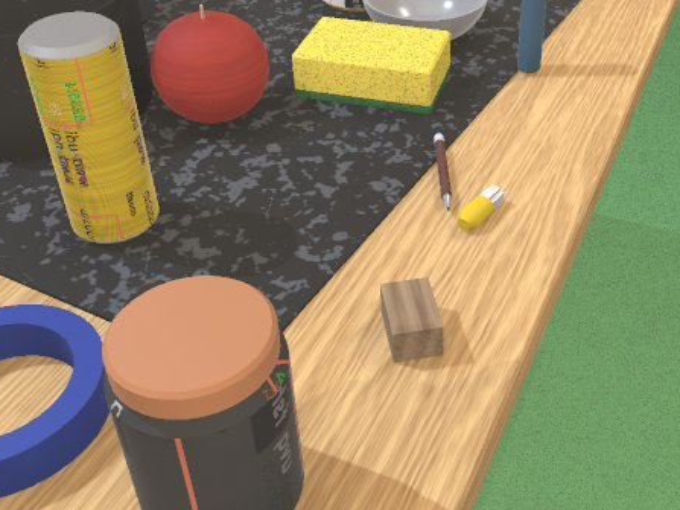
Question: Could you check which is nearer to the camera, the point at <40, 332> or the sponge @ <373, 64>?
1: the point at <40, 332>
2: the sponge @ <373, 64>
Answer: 1

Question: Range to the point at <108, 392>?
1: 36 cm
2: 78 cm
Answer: 1

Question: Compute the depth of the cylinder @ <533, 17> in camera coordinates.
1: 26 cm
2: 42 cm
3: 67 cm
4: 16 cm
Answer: 3

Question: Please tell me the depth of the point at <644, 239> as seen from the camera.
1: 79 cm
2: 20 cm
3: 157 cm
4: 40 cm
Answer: 3

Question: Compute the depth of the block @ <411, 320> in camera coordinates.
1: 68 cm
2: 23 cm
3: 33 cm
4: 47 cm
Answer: 4

